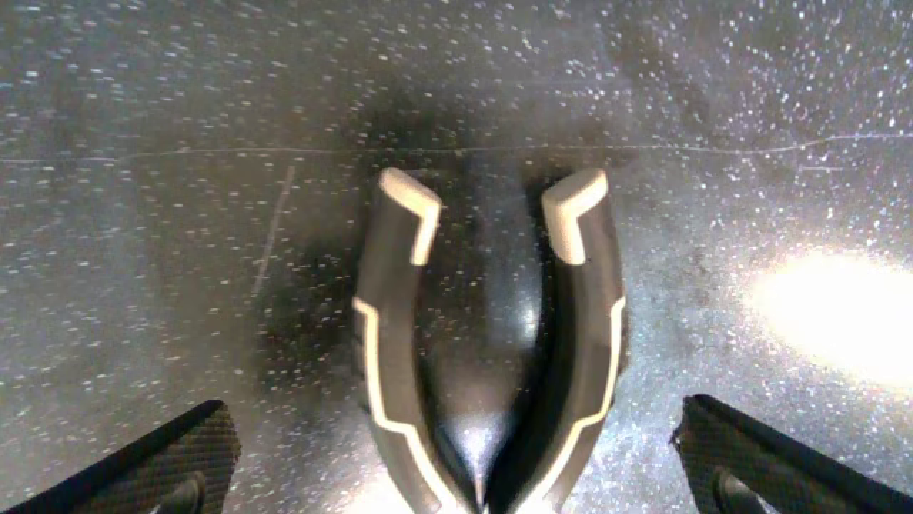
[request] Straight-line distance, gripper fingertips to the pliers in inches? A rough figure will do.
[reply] 1
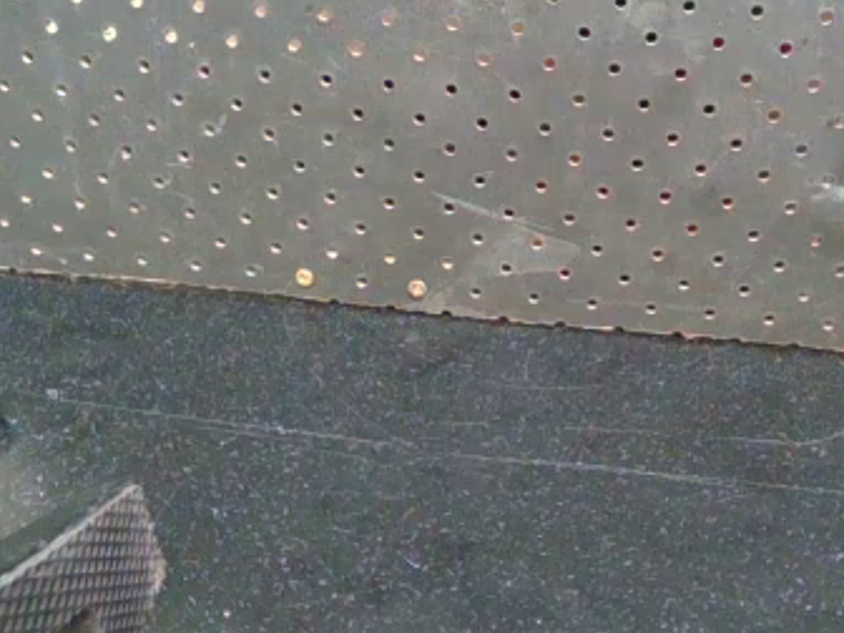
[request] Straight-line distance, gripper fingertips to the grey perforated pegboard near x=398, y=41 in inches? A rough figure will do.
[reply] 10
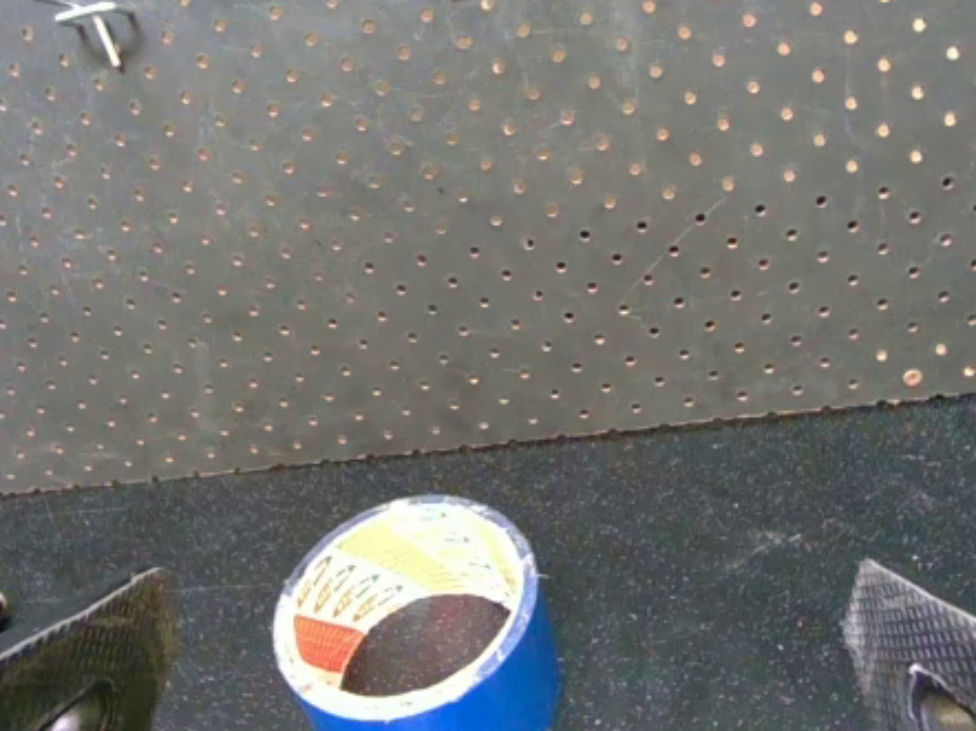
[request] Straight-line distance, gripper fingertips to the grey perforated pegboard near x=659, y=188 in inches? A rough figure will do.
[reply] 10
